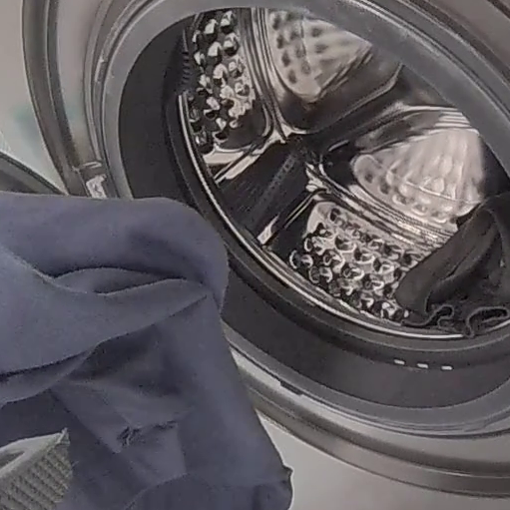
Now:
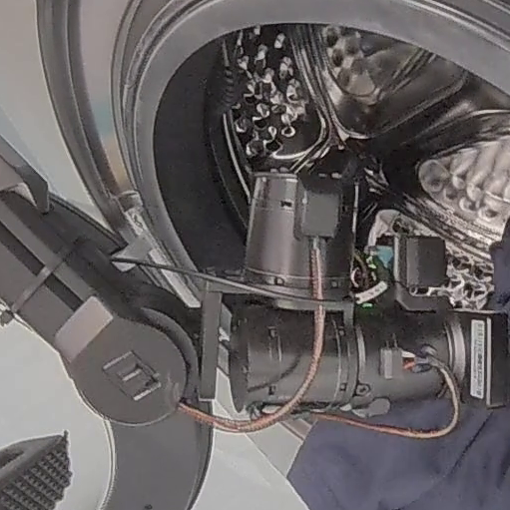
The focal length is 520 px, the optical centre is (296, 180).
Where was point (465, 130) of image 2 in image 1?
[399, 129]
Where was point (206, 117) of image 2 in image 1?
[164, 102]
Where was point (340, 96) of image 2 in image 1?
[285, 94]
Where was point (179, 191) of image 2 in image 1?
[137, 163]
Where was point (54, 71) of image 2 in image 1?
[32, 50]
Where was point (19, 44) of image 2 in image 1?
[0, 25]
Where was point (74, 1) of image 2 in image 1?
out of view
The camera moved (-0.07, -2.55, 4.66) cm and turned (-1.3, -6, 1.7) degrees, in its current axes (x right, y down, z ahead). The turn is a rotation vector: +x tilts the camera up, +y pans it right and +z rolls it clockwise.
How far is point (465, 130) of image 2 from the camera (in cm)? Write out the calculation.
Same point in image 1: (399, 129)
Lens distortion: too large to triangulate
Depth by eye ~ 50.9 cm
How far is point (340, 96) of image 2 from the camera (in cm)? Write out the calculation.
Same point in image 1: (285, 94)
Lens distortion: small
Corrected for the turn = (285, 94) rotated by (1.3, 6, -1.7) degrees = (337, 81)
Shift in y = 81 - 96 = -15 px
Pixels from centre = 81 - 180 = -99 px
Depth = (focal length * move down - pixels from centre * move ahead) / shift = (520 * (-2.55) - (-99) * 4.66) / (-15) = (-1326 - (-461.34)) / (-15) = -864.66 / (-15) = 57.6 cm
